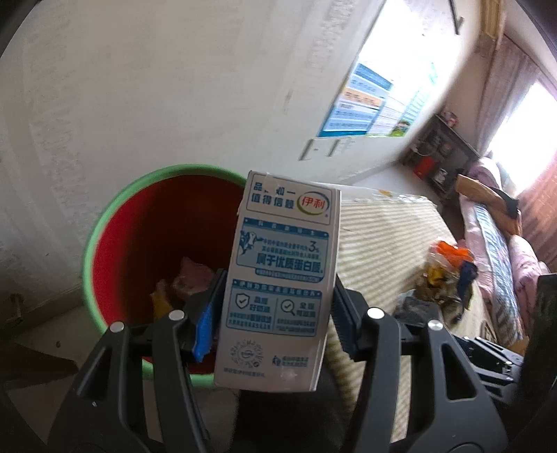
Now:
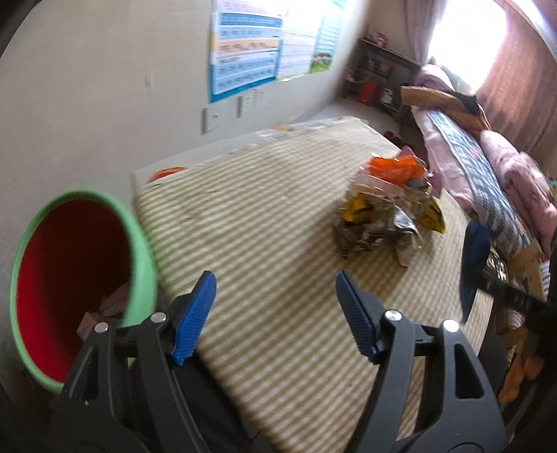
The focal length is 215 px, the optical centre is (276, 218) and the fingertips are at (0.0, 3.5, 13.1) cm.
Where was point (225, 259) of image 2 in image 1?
[356, 286]
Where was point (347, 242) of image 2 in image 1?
[426, 297]
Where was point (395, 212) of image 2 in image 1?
[452, 286]
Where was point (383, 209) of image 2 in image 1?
[449, 282]
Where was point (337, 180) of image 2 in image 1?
[417, 251]
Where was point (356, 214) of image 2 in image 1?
[435, 281]
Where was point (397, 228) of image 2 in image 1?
[452, 297]
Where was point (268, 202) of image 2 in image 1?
[380, 253]
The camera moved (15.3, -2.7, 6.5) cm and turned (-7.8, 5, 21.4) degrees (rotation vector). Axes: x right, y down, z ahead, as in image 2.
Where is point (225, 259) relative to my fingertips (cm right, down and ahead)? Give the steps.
Match in image 1: (356, 286)
Lens distortion: too large to triangulate
Estimated depth ≈ 21.0 cm
Right of the camera ≈ -5.2 cm
Down from the camera ≈ 4.1 cm
Offset = (right, down, depth) − fingertips = (-5.2, 4.1, 21.0) − (0.0, 3.5, 13.1) = (-5.2, 0.6, 7.9) cm
Between the fingers? no
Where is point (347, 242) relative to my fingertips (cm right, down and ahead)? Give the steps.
Match in image 1: (426, 297)
Lens distortion: too large to triangulate
Estimated depth ≈ 21.5 cm
Right of the camera ≈ 7.4 cm
Down from the camera ≈ 2.5 cm
Offset = (right, down, depth) − fingertips = (7.4, 2.5, 21.5) − (0.0, 3.5, 13.1) = (7.4, -1.0, 8.4) cm
Between the fingers? no
